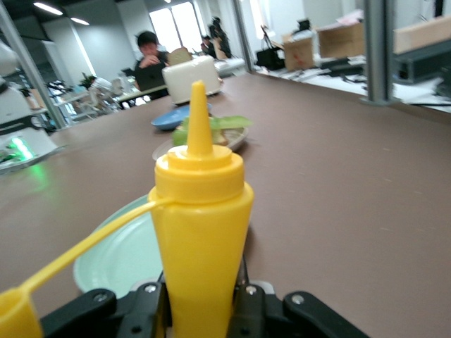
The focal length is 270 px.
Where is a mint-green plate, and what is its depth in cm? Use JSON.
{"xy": [125, 258], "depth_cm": 30.5}
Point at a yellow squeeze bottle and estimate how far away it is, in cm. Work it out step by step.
Pixel: (201, 228)
Opposite edges: (164, 205), (248, 221)
Size in pixels = √((248 - 164)² + (221 - 205)²) = 86 px
True size ≈ 3.2 cm
Depth = focal length × true size / size in pixels = 270 × 3.2 / 86 = 10.0 cm
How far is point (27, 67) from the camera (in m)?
1.431
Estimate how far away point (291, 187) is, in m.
0.360
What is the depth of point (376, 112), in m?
0.525
